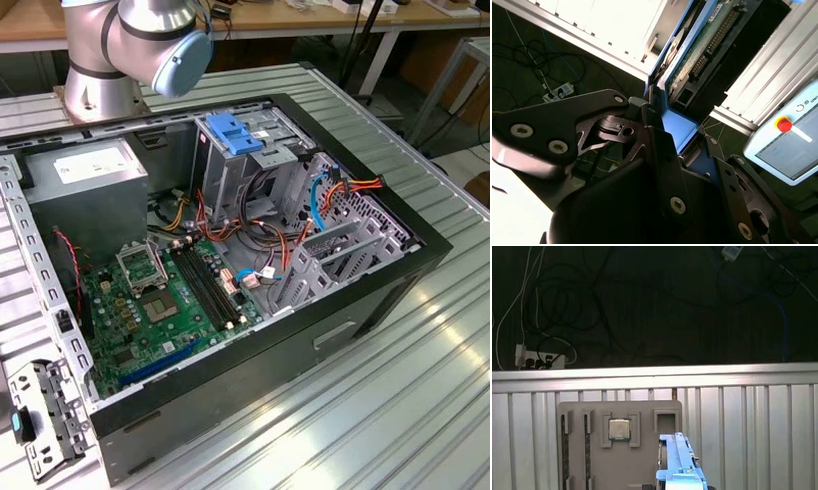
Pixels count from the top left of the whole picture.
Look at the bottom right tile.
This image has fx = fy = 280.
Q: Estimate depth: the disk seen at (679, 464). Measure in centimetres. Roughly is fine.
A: Its depth is about 16 cm.
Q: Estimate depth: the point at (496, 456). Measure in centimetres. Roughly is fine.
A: Its depth is about 47 cm.
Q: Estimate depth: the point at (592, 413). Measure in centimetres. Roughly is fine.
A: Its depth is about 46 cm.
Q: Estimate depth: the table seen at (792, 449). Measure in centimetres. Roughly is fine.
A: Its depth is about 47 cm.
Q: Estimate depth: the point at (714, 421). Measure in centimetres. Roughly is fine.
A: Its depth is about 47 cm.
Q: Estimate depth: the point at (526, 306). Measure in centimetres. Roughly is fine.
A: Its depth is about 135 cm.
